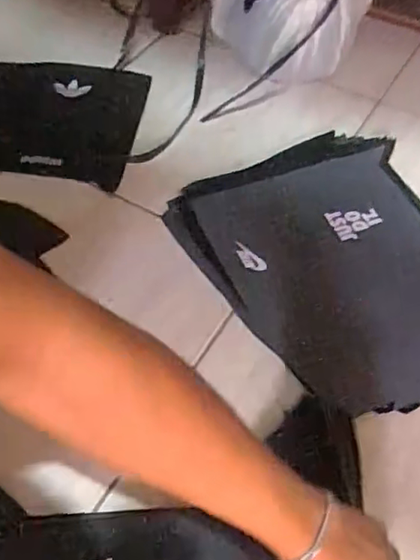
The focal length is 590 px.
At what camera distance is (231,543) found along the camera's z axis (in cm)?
52.1

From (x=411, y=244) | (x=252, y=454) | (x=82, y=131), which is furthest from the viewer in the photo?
(x=82, y=131)

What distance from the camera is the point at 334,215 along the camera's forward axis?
2.507ft

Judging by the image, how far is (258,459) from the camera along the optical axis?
0.353 metres

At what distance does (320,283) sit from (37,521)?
404mm

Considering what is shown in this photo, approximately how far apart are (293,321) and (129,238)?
223 mm

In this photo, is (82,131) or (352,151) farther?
(82,131)

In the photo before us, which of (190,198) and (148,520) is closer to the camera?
(148,520)

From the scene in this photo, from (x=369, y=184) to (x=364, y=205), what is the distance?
0.042 metres

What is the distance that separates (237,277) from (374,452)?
258 mm

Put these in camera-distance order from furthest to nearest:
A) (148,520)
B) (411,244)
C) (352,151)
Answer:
(352,151) → (411,244) → (148,520)

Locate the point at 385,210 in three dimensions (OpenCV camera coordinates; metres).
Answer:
(0.228, -0.089, 0.767)

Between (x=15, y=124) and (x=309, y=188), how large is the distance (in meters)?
0.497

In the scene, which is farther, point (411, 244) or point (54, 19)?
point (54, 19)

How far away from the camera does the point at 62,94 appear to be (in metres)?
0.950

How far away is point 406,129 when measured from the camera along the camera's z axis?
2.894ft

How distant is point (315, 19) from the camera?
2.783 feet

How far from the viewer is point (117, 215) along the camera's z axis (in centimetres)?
74.9

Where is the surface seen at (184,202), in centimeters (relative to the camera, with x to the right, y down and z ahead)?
(-3.3, -10.2, 79.7)

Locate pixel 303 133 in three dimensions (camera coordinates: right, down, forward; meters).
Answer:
(0.139, -0.215, 0.885)

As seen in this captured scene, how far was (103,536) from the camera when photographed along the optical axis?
0.536m

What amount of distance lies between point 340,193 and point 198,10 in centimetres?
49.1

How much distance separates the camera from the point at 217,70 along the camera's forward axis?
0.915 meters
